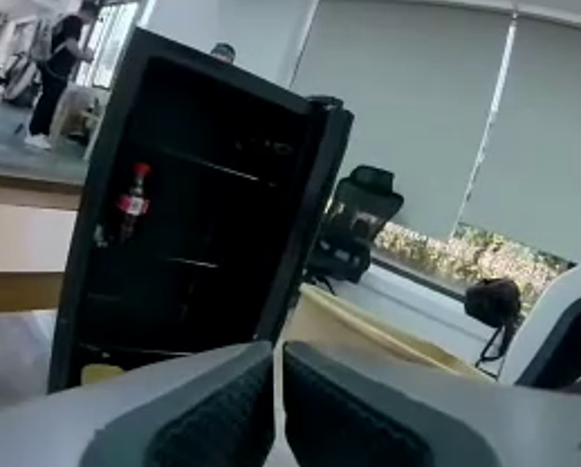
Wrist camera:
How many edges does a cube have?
A cube has twelve edges.
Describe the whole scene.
A tilted view of a bright indoor room shows an open black fridge-like unit with a dark bottle inside it. Behind it are a black chair and large windows with pale blinds partly lowered, and a person in dark clothes stands at the upper left. The two fingers of a gripper reach in from the bottom.
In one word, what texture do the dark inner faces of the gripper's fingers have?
Ridged
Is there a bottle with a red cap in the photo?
Yes, a bottle with a red cap is inside the open black unit.
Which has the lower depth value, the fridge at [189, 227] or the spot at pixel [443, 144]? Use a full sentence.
Between the fridge at [189, 227] and the spot at pixel [443, 144], the one that comes first in depth is the fridge at [189, 227].
